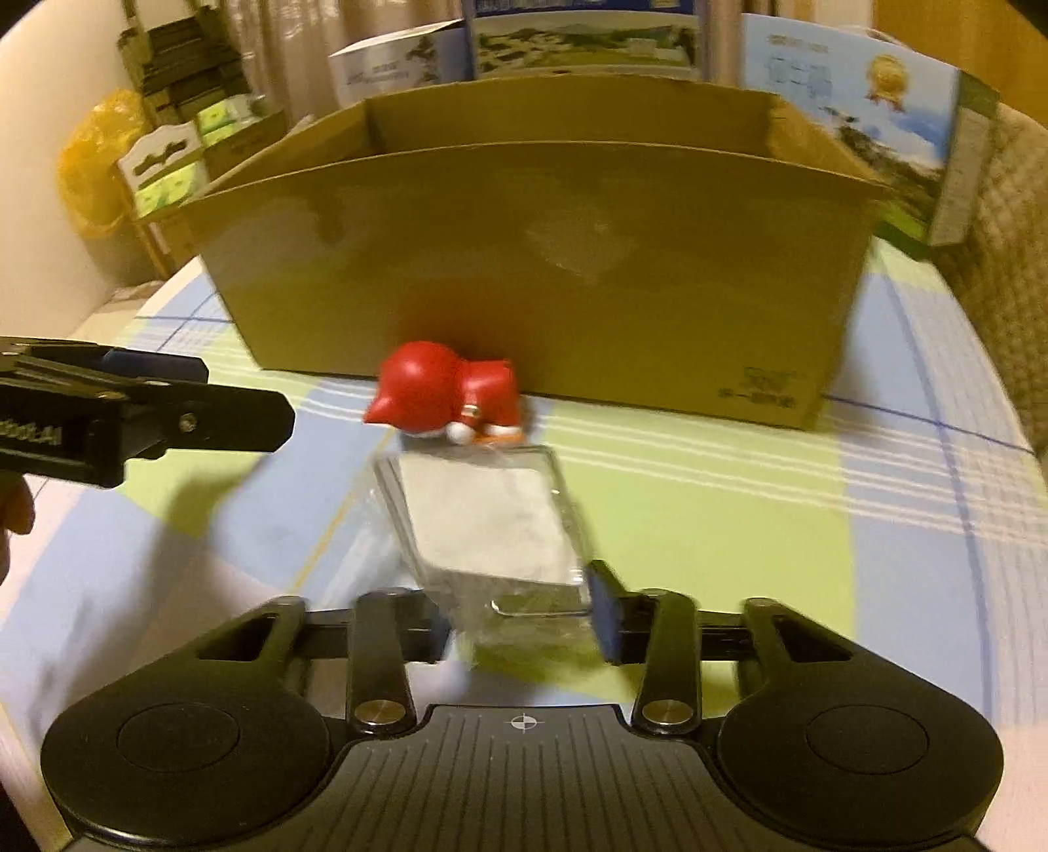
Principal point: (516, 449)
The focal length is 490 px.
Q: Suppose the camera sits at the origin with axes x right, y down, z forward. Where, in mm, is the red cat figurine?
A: (-39, -26, 207)
